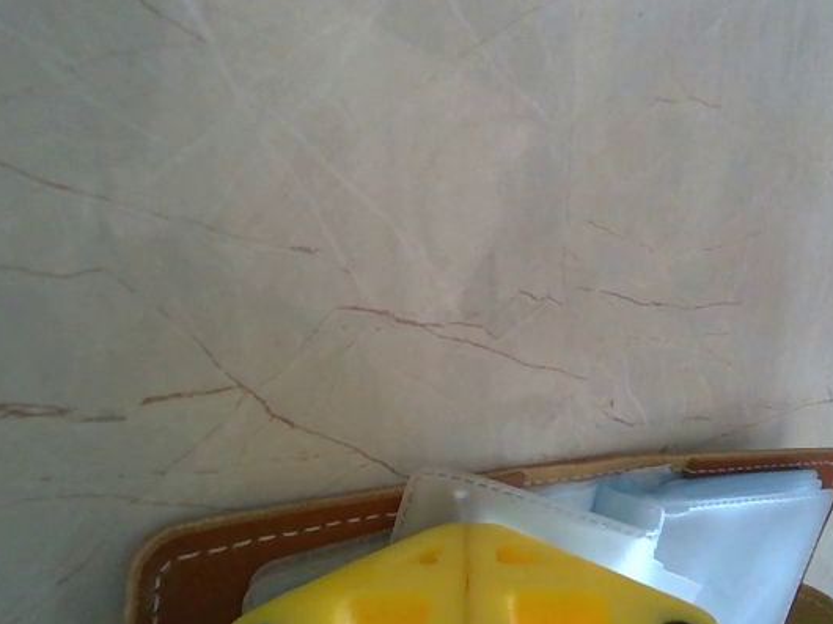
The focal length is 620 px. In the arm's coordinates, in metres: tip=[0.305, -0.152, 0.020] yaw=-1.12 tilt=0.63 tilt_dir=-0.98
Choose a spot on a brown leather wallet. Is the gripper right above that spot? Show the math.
Brown leather wallet: at (192, 572)
Going straight down, the gripper lands at: (439, 532)
Offset right in the image: about -0.036 m
Offset up in the image: about 0.014 m, after correcting for the viewing angle (in raw pixels, the point is below the landing spot)
Image right, in the arm's axes = (cos(yaw), sin(yaw)) = (cos(-1.12), sin(-1.12)) = (0.436, -0.900)
Image up, in the arm's axes = (-sin(yaw), cos(yaw)) = (0.900, 0.436)
Move = offset right * image right + offset up * image up = -0.036 * (0.436, -0.900) + 0.014 * (0.900, 0.436) = (-0.003, 0.039) m
Goal = tip + move = (0.305, -0.152) + (-0.003, 0.039) = (0.302, -0.113) m
Distance to move = sqrt((-0.003)^2 + 0.039^2) = 0.039 m
Lined up (within 0.02 m)? 0.039 >= 0.02, so no
